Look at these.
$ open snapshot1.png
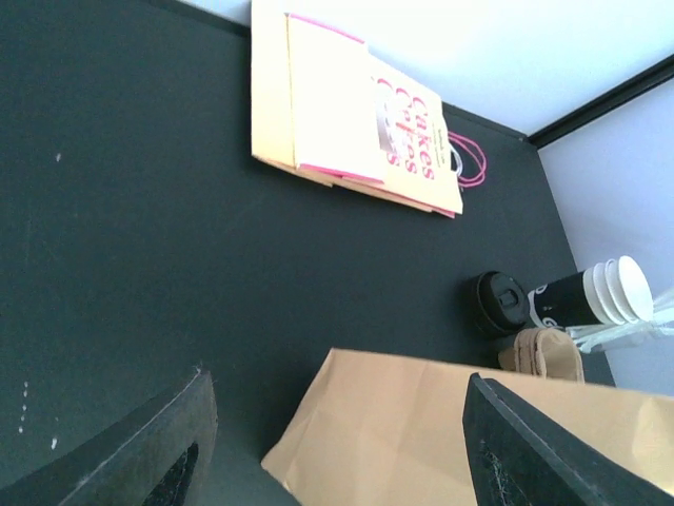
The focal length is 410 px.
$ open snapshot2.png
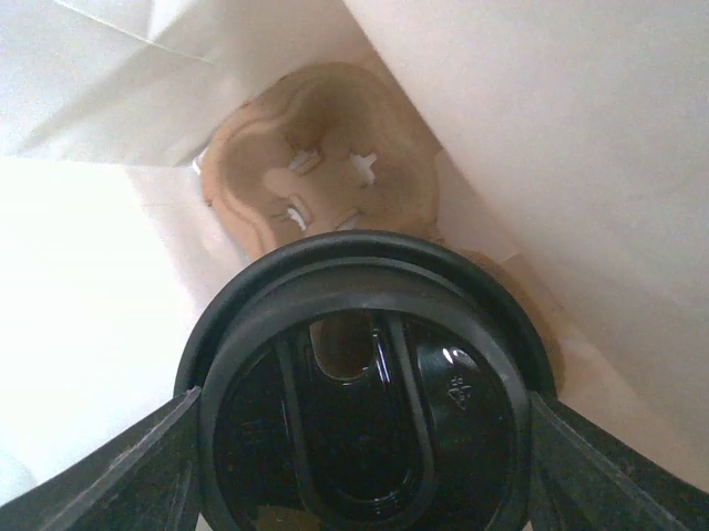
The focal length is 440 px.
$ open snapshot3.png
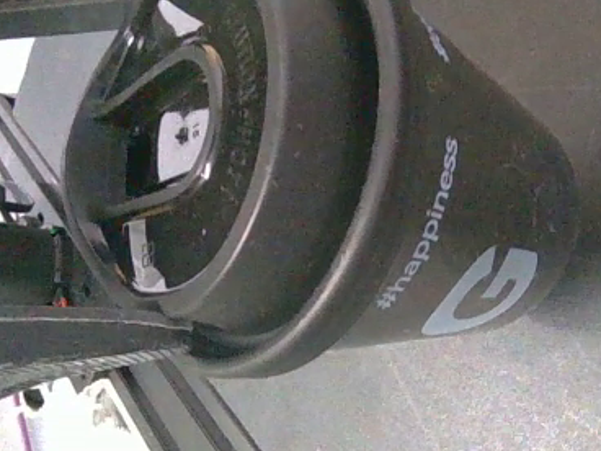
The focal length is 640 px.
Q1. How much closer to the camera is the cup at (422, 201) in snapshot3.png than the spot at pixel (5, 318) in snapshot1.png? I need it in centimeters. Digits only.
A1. 16.1

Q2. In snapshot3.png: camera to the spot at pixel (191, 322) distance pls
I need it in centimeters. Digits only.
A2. 11.4

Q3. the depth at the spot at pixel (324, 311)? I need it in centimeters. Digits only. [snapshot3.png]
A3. 10.0

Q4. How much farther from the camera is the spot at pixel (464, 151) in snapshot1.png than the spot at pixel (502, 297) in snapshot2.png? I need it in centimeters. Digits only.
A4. 57.7

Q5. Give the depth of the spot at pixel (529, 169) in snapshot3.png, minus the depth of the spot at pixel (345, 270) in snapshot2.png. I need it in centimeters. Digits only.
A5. 4.3

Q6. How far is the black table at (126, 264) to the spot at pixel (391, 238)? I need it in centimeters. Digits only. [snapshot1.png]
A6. 29.7

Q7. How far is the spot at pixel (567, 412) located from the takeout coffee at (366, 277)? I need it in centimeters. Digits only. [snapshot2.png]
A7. 4.5

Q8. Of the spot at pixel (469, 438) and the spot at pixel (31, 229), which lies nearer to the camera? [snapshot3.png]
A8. spot at pixel (469, 438)

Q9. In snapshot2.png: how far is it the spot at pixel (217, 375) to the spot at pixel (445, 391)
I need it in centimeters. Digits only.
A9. 4.5

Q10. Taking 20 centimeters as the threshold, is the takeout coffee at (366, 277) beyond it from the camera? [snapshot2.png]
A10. no

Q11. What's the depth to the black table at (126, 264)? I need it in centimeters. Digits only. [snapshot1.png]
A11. 31.9

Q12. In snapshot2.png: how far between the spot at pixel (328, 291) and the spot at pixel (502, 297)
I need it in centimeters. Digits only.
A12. 4.0

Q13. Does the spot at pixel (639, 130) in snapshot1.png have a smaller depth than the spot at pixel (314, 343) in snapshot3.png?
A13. no

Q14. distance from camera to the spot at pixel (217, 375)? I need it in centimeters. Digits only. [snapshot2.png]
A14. 8.4

